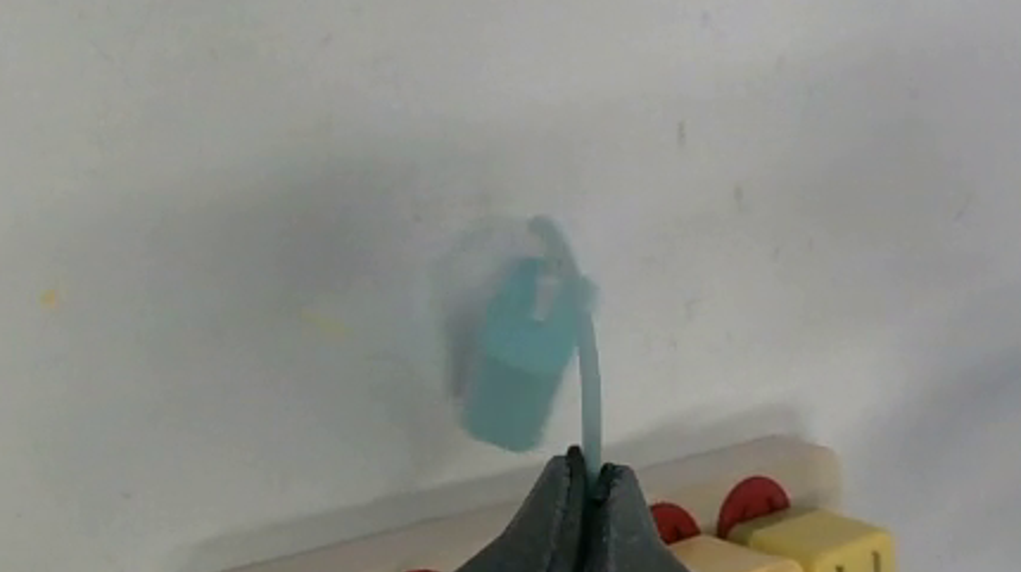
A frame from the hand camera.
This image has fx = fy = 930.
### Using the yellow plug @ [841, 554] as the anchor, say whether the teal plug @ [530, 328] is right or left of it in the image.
left

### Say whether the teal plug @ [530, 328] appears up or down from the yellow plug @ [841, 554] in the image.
up

